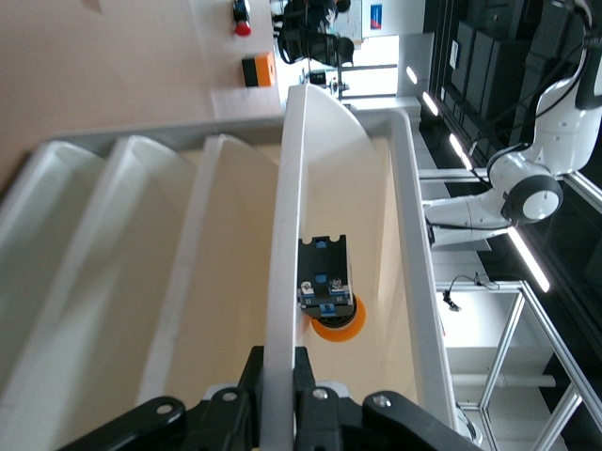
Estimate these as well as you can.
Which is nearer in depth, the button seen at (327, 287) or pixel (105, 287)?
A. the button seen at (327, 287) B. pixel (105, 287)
A
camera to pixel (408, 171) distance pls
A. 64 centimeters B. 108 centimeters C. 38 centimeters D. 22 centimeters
D
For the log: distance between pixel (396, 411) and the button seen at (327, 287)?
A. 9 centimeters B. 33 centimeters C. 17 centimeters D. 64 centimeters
A
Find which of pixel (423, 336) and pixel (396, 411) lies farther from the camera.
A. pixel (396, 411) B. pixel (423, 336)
B
